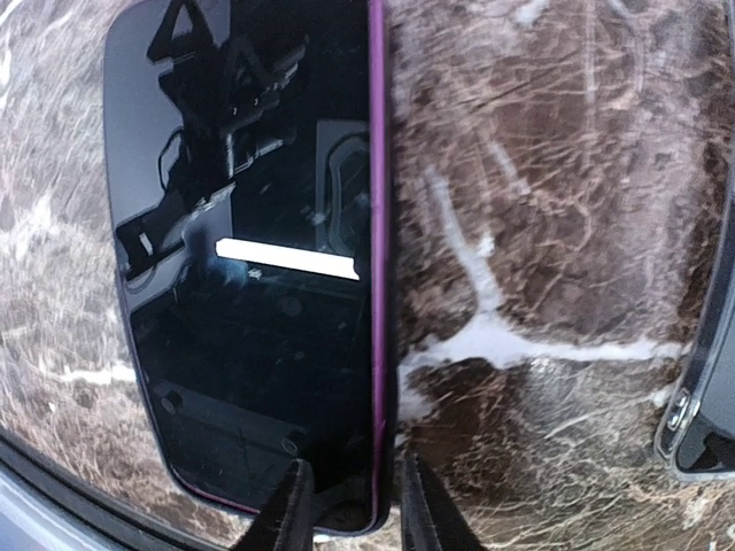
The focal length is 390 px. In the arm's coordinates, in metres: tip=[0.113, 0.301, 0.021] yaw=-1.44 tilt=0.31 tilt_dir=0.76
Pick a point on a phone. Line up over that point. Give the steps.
Phone: at (246, 134)
Where the gripper would land: (359, 473)
Error right in the image ≈ -0.025 m
Error up in the image ≈ 0.084 m
Image right, in the arm's axes = (cos(yaw), sin(yaw)) = (cos(-1.44), sin(-1.44)) = (0.130, -0.991)
Image up, in the arm's axes = (-sin(yaw), cos(yaw)) = (0.991, 0.130)
Move = error right × image right + error up × image up = -0.025 × (0.130, -0.991) + 0.084 × (0.991, 0.130) = (0.080, 0.036) m
Goal = tip + move = (0.113, 0.301) + (0.080, 0.036) = (0.193, 0.337) m
Length of the move = √(0.080² + 0.036²) = 0.088 m
Lined up before moving (within 0.02 m)? 0.088 ≥ 0.02, so no
